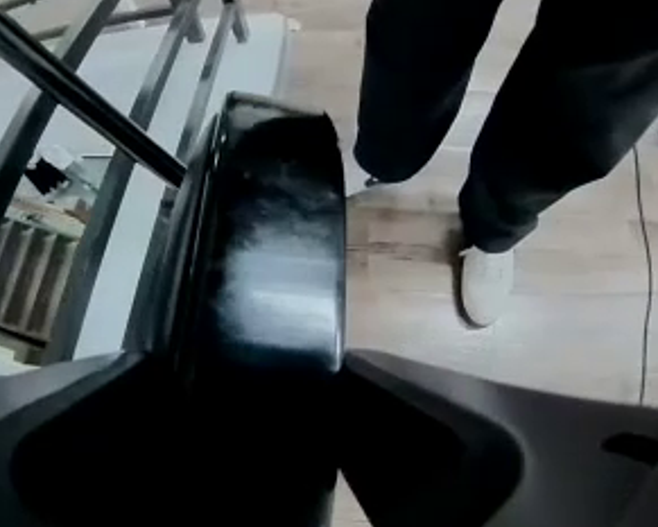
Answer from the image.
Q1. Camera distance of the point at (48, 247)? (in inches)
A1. 113.9 inches

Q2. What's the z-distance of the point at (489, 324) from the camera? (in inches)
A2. 30.1 inches

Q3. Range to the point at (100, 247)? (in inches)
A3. 16.0 inches

